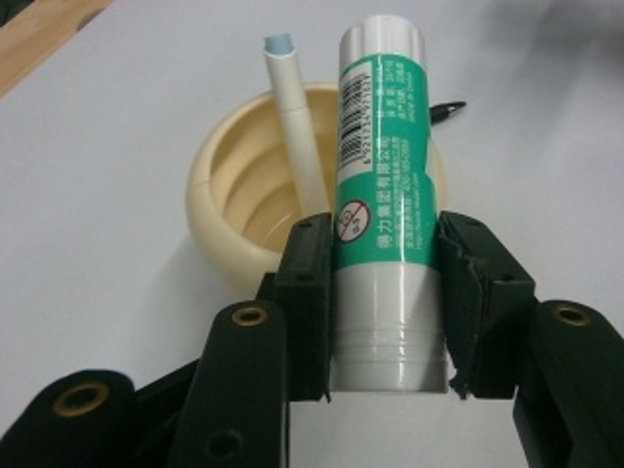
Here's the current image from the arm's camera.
Length of the straight line joining the glue stick seen at x=385, y=209 and the white marker seen at x=293, y=125? Measure in centimetres. A rough figure will do. Don't use digits.
nine centimetres
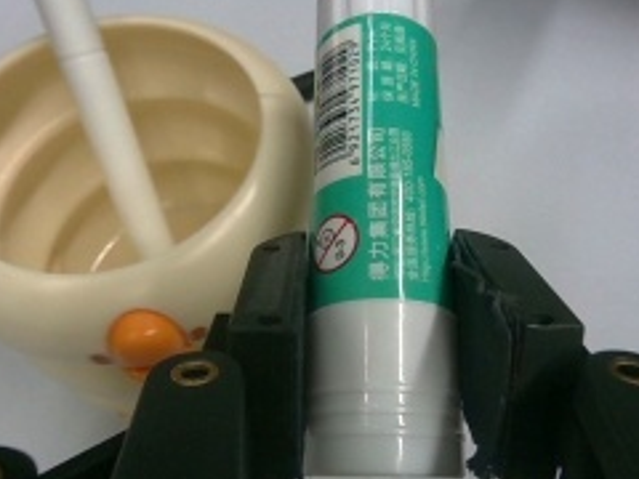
Length of the straight line joining the white pen seen at x=99, y=102 and the spot at pixel x=30, y=137? Measure in centimetres. A rough figure will do. Don't use digits.
three centimetres
